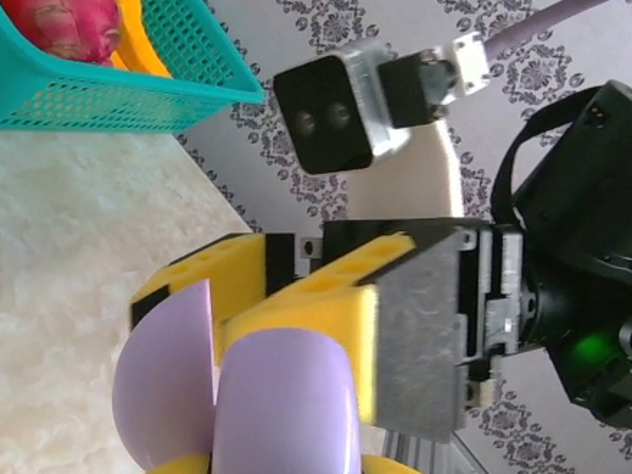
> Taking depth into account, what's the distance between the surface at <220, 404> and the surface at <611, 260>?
20.9 centimetres
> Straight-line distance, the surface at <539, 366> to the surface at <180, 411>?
72.5 centimetres
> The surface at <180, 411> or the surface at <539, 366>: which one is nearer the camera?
The surface at <180, 411>
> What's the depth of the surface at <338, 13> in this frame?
65.6 centimetres
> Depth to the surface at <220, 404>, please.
7.5 centimetres
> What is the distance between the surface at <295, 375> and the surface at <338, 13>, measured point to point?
64.1 centimetres
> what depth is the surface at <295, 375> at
7.4 centimetres
